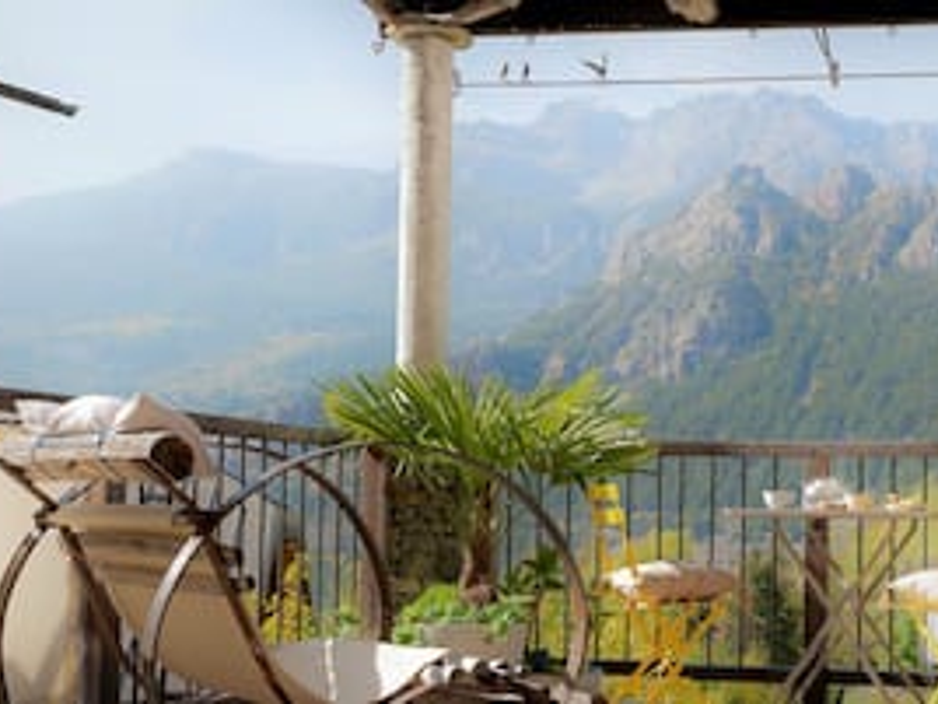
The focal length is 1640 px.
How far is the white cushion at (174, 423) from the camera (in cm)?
315.4
